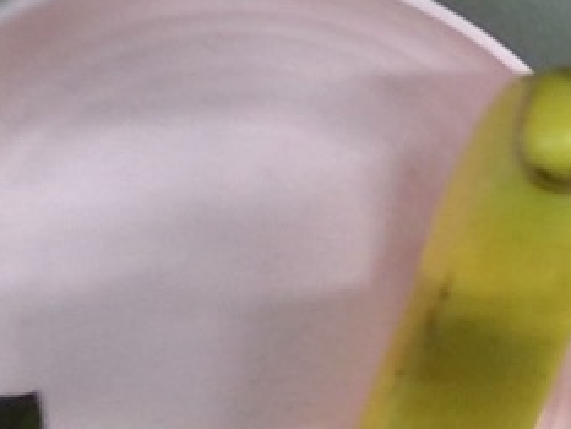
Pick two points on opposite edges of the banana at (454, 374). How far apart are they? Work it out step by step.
Actual size ≈ 3.0 cm
Endpoints: (387, 348), (540, 408)
Size in the image = sqrt((540 - 387)^2 + (408 - 348)^2) = 164 px
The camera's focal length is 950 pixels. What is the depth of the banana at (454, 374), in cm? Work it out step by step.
Depth = focal length * actual size / size in the image = 950 * 3.0 / 164 = 17.4 cm
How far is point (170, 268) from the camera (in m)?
0.230
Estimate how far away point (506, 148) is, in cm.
17.2
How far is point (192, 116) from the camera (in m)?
0.225
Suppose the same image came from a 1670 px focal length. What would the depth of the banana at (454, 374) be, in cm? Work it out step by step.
Depth = focal length * actual size / size in the image = 1670 * 3.0 / 164 = 30.5 cm
